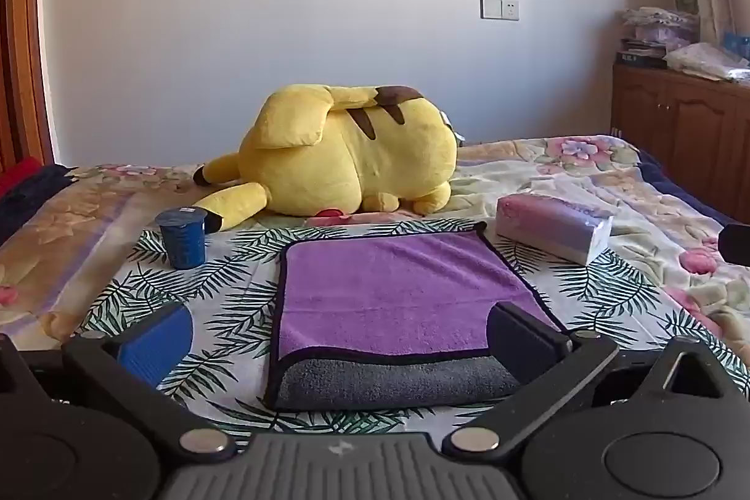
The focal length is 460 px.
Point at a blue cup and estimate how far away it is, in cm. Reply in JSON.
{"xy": [183, 238], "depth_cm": 52.9}
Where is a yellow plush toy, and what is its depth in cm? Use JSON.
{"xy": [339, 155], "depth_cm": 73.6}
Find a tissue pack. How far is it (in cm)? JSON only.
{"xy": [554, 229], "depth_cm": 54.5}
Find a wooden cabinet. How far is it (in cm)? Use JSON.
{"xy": [709, 137], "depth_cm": 116.4}
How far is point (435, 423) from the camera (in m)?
0.305
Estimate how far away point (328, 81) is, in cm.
168.0
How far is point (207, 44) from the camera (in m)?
1.595
